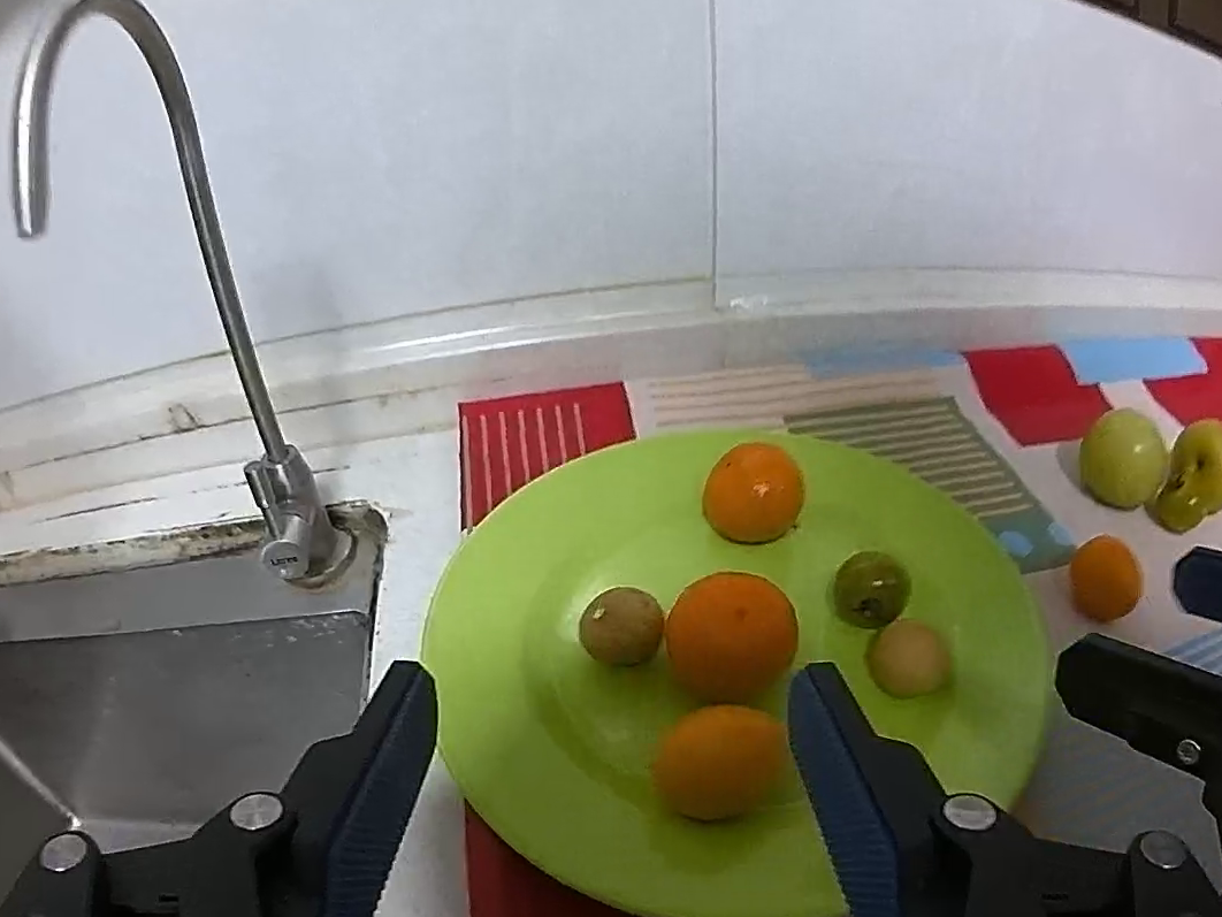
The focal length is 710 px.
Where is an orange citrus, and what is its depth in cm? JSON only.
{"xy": [757, 488], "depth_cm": 26.6}
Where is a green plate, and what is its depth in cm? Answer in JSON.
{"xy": [547, 738], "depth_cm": 21.0}
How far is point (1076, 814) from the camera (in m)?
0.178
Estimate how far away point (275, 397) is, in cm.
35.0
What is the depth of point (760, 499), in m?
0.265
